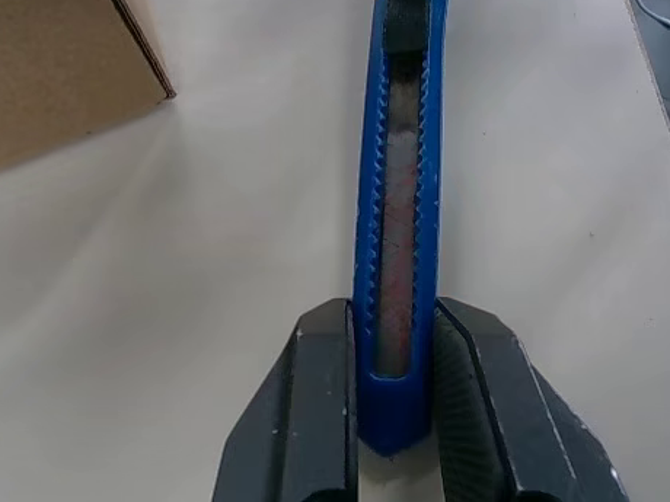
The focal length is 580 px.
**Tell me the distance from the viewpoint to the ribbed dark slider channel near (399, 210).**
0.102 m

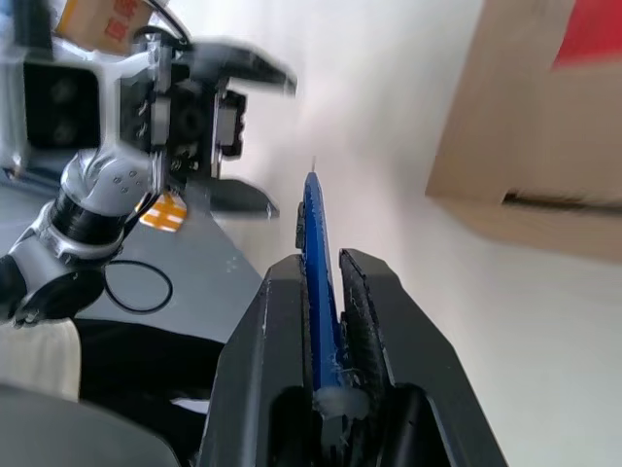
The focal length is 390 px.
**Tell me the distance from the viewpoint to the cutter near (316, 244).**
0.095 m

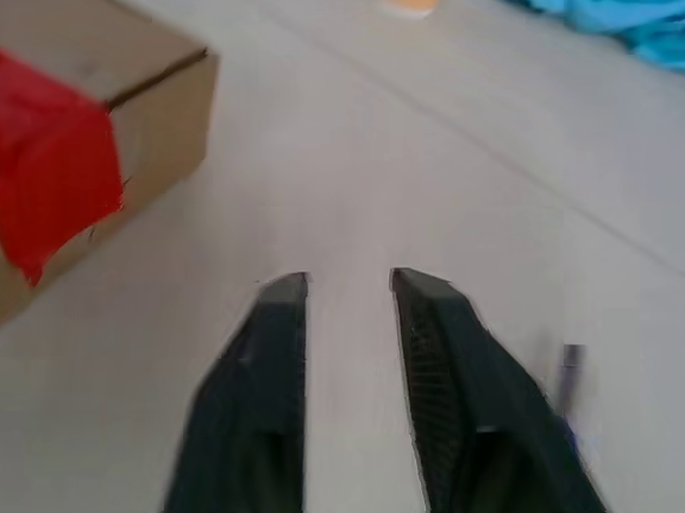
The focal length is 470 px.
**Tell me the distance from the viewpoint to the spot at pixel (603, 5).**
0.465 m

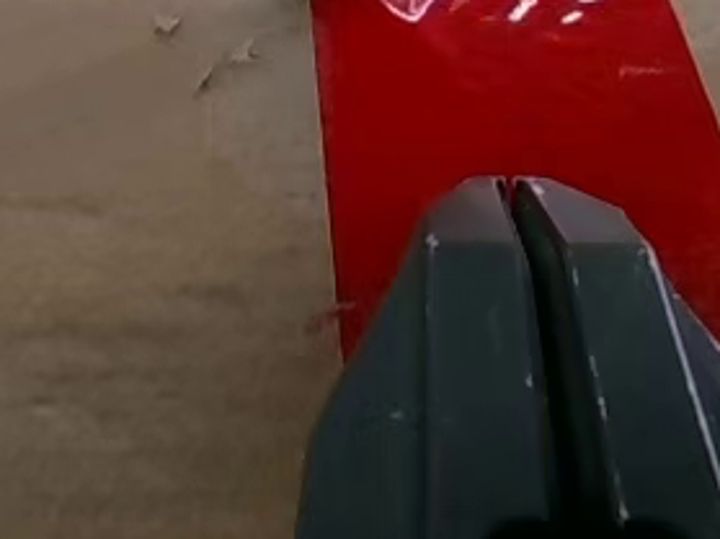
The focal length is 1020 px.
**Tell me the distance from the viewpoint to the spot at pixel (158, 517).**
0.091 m

